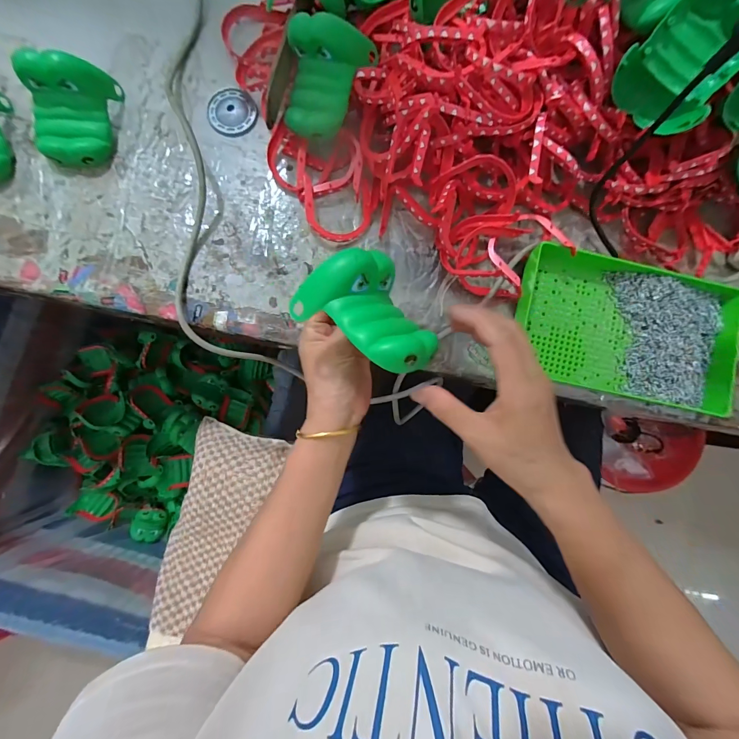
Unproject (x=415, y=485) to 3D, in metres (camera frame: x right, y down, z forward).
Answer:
(0.063, 0.161, 0.473)

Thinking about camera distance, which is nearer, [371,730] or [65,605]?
[371,730]

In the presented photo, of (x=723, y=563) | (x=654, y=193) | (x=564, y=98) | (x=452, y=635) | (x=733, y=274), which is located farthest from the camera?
(x=723, y=563)

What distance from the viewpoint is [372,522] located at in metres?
0.380

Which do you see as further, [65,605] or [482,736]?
[65,605]

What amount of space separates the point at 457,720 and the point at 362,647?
59 millimetres

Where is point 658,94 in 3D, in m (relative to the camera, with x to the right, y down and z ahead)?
(0.279, -0.265, 0.329)

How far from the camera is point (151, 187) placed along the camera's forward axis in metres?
0.385

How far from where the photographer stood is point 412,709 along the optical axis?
16.6 cm

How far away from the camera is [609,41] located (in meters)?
0.317

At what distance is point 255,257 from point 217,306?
2.79 inches

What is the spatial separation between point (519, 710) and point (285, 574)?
0.193 m

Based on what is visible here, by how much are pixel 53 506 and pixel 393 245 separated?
3.506 ft

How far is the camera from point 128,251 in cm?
37.9

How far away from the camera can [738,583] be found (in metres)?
1.144

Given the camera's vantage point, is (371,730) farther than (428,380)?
No

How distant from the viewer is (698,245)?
0.409m

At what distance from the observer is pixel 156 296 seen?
378 millimetres

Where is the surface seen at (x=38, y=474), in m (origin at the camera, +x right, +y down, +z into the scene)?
(-0.797, 0.253, 0.820)

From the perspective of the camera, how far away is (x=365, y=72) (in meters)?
0.343

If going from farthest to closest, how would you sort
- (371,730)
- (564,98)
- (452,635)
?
(564,98)
(452,635)
(371,730)

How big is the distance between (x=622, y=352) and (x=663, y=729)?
33.3 centimetres

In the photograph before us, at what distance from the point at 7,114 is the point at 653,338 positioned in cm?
75.2
